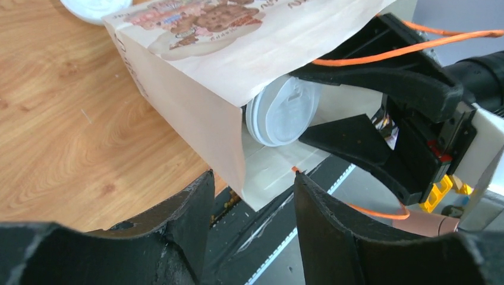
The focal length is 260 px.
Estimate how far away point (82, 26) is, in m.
0.35
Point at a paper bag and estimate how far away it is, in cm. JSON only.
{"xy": [207, 50], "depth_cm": 19.5}
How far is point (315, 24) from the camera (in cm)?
18.5
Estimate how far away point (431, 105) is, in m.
0.14
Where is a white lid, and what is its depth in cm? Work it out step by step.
Pixel: (282, 108)
Edges: (271, 146), (290, 76)
Size in the image = √((290 − 271)² + (146 − 76)²) = 73 px
True size ≈ 6.8 cm
Depth = focal length × true size ÷ size in the image = 260 × 6.8 ÷ 73 = 24.2 cm
